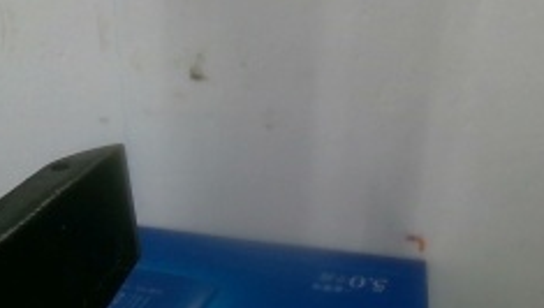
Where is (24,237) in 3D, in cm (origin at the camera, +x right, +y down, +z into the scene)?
(-3.2, 1.1, 7.1)

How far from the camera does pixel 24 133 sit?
0.285 m

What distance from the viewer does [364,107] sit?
232 mm

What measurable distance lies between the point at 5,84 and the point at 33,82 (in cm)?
1.6

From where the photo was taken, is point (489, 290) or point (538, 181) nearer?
point (538, 181)

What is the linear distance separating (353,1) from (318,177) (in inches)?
3.36

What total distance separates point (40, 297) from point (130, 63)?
196 mm

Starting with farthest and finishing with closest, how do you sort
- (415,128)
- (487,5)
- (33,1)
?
(33,1) > (415,128) > (487,5)

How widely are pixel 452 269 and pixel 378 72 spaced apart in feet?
0.349

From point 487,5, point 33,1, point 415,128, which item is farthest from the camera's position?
point 33,1

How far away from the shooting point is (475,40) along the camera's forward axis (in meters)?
0.210

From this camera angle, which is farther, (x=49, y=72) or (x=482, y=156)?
(x=49, y=72)

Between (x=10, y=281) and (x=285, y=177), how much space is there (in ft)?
0.620

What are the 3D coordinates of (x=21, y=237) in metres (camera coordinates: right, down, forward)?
(-0.033, 0.011, 0.070)

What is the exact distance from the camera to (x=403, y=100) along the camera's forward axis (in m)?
0.226

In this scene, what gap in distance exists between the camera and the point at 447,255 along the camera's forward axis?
244 mm

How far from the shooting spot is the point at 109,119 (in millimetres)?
268

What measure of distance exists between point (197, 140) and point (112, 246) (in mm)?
169

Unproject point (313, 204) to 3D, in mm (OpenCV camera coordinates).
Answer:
(22, 26, 254)

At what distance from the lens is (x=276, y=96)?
9.51 inches

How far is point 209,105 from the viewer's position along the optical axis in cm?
25.2

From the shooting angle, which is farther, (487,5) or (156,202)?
(156,202)

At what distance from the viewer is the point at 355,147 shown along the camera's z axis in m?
0.239
